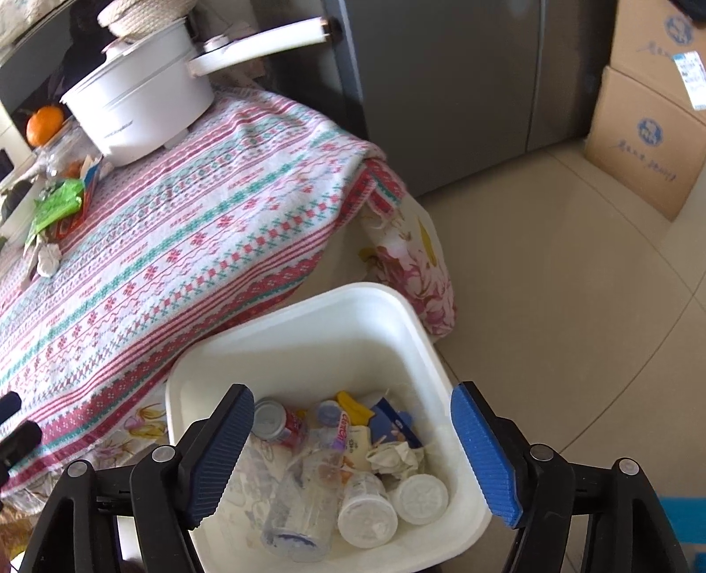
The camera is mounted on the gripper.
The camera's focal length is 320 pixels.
Distance between the red can at <278, 423> and the point at <591, 172> please
No need to be exact. Spell it out.

Nine hundred forty-one millimetres

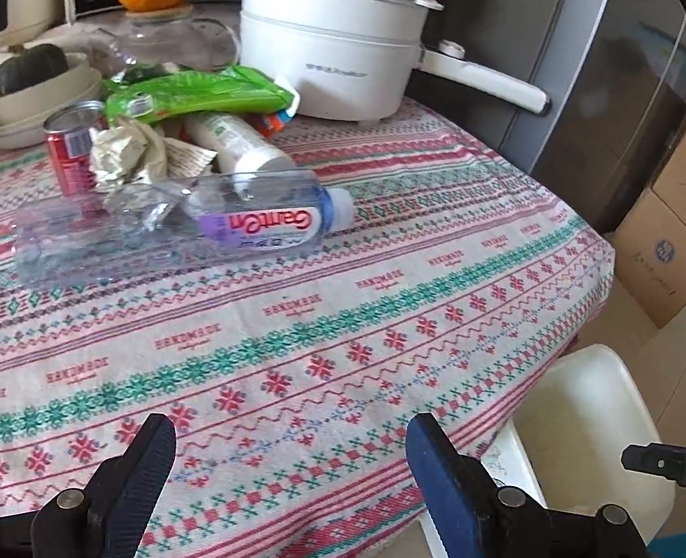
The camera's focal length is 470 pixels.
Distance between the green wrapper at <194, 95> and the red can at <71, 148> please
No need to be exact. Spell it out.

One hundred forty-one millimetres

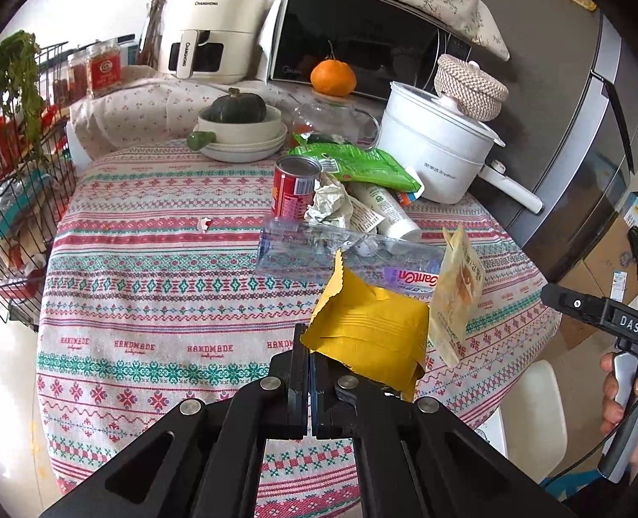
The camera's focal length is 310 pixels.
Distance between the dark squash at <238, 109> and the pouch at <458, 293> please
No need to be exact. Spell it out.

Four hundred twenty-one millimetres

